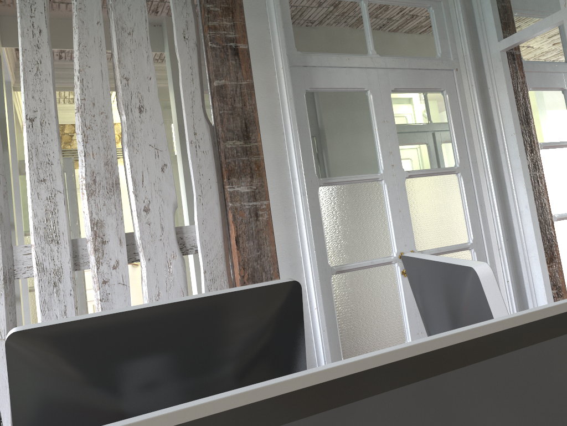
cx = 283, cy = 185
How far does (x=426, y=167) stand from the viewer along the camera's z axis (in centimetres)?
258

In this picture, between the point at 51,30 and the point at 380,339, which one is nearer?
the point at 380,339

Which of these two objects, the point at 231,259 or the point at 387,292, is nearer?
the point at 231,259

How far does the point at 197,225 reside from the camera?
6.63ft

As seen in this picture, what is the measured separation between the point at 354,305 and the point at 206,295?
156cm

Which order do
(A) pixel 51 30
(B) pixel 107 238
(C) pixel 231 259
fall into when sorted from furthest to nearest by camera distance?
(A) pixel 51 30, (C) pixel 231 259, (B) pixel 107 238

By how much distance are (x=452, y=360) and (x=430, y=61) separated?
8.47 ft

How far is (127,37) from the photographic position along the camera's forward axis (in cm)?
201

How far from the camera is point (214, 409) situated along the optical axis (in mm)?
251

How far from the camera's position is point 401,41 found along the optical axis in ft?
8.68

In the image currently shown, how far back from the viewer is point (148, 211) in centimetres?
195

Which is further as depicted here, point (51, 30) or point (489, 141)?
point (51, 30)

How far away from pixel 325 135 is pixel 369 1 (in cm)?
80

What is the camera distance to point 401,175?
8.17 ft

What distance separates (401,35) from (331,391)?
2624mm

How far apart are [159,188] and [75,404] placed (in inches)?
51.0

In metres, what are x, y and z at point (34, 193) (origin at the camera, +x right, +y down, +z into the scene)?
(-0.91, 0.03, 1.79)

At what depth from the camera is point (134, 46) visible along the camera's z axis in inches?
79.6

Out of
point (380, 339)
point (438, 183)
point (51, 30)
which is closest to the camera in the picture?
point (380, 339)

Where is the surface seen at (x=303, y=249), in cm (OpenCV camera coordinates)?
(9, 28, 214)

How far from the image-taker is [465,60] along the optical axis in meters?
2.73

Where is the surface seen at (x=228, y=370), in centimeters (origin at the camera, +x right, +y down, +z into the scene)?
(-9, 31, 83)

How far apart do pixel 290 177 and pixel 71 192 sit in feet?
8.32
